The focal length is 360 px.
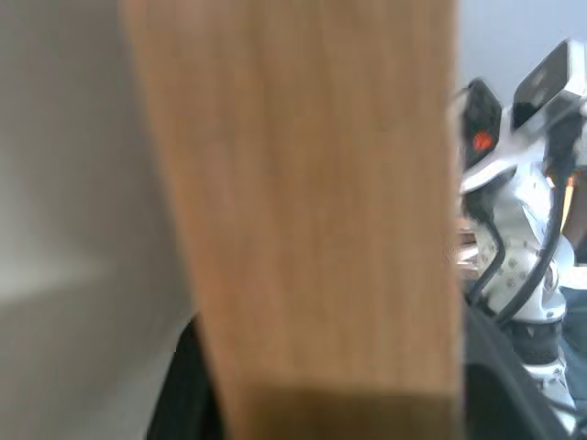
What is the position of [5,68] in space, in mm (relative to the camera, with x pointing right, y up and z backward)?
(-66, 35, -81)

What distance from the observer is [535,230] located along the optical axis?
26.0 cm

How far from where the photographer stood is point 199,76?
2.08 inches

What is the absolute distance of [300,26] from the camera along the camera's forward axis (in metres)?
0.050

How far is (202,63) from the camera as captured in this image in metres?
0.052

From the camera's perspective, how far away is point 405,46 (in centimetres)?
5.0

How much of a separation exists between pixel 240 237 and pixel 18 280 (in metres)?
0.067

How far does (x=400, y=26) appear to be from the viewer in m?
0.049

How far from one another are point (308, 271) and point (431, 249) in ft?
0.065

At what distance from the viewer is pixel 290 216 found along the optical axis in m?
0.057

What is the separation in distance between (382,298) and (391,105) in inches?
1.19

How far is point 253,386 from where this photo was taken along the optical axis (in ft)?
0.205

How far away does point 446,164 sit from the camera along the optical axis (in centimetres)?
5.4

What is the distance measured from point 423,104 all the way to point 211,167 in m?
0.033

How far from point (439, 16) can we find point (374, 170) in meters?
0.023

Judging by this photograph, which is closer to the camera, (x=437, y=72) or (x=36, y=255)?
(x=437, y=72)

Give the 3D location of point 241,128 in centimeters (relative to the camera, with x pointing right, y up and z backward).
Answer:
(-0.8, 1.4, -5.4)

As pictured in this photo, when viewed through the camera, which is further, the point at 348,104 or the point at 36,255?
the point at 36,255

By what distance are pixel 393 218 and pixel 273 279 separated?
2.2cm

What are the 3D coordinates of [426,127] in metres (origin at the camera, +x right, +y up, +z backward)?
(0.019, 0.014, -0.053)
